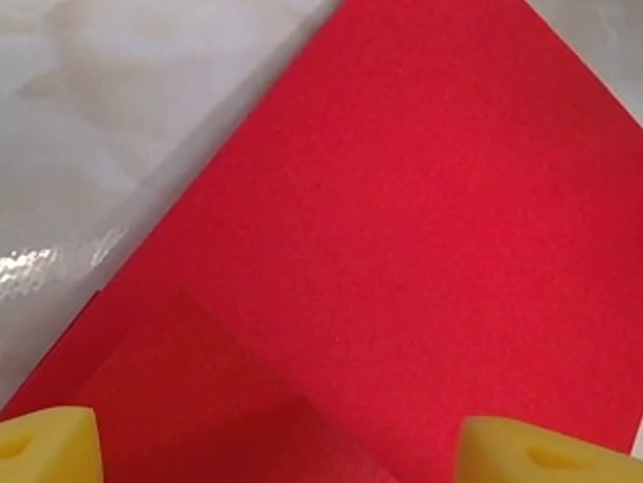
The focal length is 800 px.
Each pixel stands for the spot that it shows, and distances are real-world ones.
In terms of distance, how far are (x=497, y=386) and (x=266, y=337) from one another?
0.054 m

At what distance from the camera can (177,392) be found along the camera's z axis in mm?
123

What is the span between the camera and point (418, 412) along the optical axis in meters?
0.151

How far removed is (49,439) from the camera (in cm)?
8.2

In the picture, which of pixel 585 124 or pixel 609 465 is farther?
pixel 585 124

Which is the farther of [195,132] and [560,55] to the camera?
[560,55]

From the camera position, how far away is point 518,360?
0.544 ft

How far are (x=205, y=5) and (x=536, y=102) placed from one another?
7.8cm

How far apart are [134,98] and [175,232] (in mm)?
23

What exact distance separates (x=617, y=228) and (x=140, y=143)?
11.3cm

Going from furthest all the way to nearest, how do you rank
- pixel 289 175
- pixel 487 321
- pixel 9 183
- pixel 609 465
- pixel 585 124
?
1. pixel 585 124
2. pixel 487 321
3. pixel 289 175
4. pixel 9 183
5. pixel 609 465

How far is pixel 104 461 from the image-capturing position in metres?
0.117

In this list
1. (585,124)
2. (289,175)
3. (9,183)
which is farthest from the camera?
(585,124)

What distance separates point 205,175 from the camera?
134mm

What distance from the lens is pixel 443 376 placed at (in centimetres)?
15.5

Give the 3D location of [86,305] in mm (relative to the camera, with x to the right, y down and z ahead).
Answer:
(-37, 10, 124)

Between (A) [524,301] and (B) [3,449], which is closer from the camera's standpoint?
(B) [3,449]

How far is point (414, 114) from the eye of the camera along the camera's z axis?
6.13 inches

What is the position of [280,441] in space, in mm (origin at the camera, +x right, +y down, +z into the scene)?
(-7, 32, 131)

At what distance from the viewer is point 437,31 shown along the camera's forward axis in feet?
0.525

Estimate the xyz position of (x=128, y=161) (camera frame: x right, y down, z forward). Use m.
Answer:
(-0.031, -0.013, 0.128)

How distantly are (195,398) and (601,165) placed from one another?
110 mm
